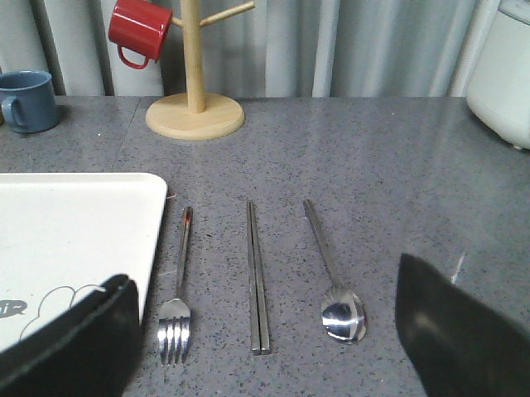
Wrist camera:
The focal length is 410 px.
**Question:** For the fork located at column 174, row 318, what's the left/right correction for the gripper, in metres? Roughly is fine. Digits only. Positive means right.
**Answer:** -0.08

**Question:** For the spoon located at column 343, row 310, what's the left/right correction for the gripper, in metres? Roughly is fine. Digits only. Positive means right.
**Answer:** 0.06

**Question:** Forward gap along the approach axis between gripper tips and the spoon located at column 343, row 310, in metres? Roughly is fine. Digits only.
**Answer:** 0.19

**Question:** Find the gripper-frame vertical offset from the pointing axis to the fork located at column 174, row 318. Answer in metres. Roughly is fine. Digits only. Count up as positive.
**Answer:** -0.14

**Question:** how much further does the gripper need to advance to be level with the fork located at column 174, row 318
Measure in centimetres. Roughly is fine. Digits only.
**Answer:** 17

